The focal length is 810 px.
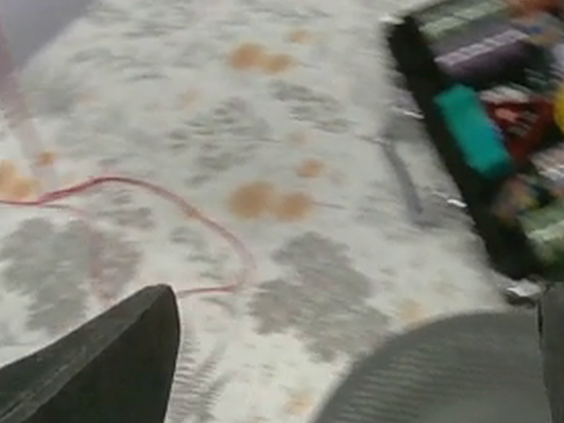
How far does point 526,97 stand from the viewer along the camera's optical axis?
0.598 m

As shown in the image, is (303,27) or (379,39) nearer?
(379,39)

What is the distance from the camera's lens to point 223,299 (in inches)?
24.00

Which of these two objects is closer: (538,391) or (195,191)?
(538,391)

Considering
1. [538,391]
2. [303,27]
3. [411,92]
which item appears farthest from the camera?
[303,27]

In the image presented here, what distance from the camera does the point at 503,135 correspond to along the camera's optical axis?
58.9cm

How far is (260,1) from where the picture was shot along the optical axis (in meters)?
0.826

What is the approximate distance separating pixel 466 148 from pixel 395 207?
0.071 m

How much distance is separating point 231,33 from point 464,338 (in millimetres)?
465

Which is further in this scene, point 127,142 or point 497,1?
point 127,142

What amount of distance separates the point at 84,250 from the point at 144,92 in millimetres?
184

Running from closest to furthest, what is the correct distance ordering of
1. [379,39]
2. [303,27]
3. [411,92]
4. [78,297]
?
[411,92]
[78,297]
[379,39]
[303,27]

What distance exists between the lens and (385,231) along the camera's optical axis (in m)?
0.595

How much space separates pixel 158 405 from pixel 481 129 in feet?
1.597

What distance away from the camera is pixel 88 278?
671 millimetres

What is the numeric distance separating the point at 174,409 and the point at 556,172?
1.006ft

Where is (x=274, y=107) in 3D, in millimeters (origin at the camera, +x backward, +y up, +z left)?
(-720, 93, 5)

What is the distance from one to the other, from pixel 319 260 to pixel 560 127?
0.669 ft

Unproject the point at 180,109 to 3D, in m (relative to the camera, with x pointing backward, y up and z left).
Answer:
(-0.762, 0.096, 0.093)

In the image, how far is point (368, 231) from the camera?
23.62 inches

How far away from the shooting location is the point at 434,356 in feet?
1.466

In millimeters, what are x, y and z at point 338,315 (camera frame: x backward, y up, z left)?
(-566, -73, -40)

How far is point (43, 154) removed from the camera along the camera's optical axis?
0.791 m
